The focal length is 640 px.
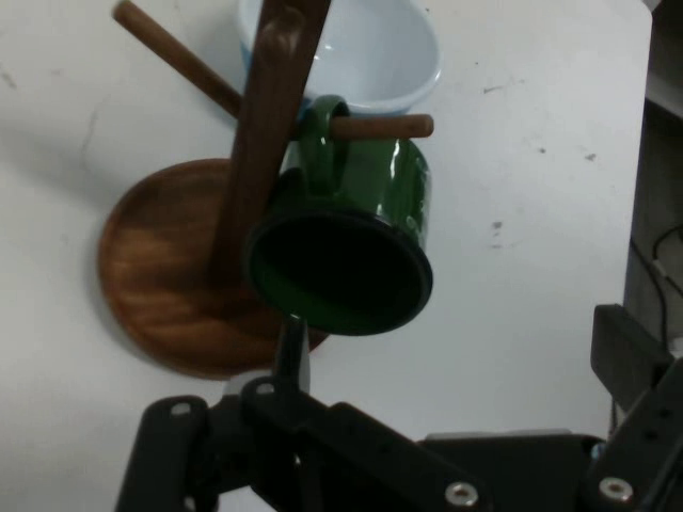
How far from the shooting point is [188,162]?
0.405 meters

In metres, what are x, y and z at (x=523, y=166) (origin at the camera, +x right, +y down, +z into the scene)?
(0.144, -0.070, 0.517)

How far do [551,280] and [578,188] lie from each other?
10.1 centimetres

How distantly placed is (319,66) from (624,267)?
10.90 inches

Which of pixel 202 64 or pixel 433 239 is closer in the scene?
pixel 202 64

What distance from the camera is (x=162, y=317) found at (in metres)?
0.353

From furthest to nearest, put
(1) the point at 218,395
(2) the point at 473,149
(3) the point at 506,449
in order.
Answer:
(2) the point at 473,149, (1) the point at 218,395, (3) the point at 506,449

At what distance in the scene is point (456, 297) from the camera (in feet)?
1.419

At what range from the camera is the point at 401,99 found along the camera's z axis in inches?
16.34

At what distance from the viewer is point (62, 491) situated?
303mm

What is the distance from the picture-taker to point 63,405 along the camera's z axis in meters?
0.323

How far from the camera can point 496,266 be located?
1.497 feet

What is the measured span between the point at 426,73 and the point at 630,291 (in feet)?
2.995

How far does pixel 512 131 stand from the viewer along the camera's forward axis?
1.753 feet

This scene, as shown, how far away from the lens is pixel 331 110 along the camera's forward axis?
0.282 m

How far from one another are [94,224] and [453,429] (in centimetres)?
24.3

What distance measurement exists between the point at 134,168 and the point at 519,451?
351 mm

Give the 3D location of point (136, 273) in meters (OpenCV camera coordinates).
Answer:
(-0.115, 0.010, 0.361)

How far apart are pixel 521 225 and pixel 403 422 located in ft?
0.619

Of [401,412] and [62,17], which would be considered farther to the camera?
[62,17]

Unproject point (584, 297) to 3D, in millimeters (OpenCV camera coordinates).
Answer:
(174, 30, 466)

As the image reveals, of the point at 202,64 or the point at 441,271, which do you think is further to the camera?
the point at 441,271

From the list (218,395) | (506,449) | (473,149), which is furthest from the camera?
(473,149)
